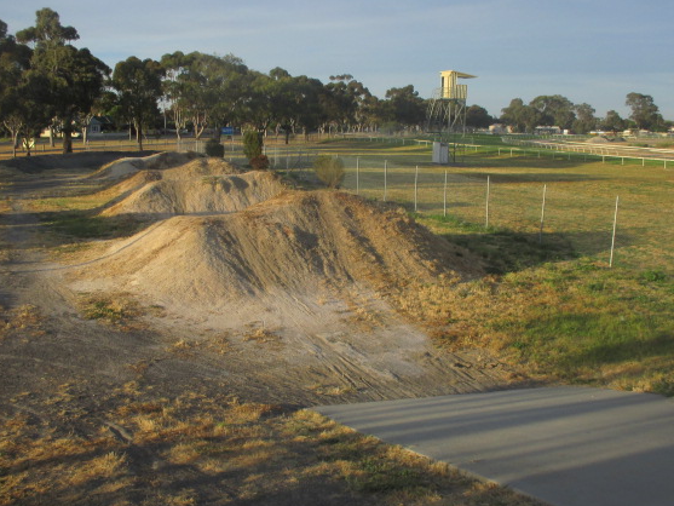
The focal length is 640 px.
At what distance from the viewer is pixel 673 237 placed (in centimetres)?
2086

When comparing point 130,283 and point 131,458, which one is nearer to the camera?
point 131,458

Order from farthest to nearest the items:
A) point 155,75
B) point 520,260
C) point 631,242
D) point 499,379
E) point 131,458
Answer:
point 155,75 → point 631,242 → point 520,260 → point 499,379 → point 131,458

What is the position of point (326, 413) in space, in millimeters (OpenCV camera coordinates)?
(-134, 1964, 7809)

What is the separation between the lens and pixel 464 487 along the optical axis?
18.7 ft

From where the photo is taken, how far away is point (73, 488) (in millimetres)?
5619

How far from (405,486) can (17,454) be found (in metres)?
3.91

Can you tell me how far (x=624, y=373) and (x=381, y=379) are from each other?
3.54 meters

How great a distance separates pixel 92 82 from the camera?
55.6m

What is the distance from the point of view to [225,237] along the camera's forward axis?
596 inches

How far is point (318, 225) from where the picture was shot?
53.6ft

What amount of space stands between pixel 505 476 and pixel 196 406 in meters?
3.95

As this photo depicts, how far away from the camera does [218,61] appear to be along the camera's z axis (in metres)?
70.6

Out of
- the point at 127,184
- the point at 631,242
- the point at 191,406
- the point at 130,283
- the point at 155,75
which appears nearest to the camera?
the point at 191,406

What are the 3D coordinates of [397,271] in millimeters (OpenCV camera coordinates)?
(1420, 442, 15048)

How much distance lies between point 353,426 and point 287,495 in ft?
5.95

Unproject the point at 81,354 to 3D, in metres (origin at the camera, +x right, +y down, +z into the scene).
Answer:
(-4.02, 1.59, 9.98)

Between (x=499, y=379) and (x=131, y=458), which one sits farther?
(x=499, y=379)

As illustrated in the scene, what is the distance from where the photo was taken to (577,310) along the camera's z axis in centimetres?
1223

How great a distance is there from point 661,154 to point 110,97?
59.2 m

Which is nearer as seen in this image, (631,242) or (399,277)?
(399,277)

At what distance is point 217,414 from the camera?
7753mm

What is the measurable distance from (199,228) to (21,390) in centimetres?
737
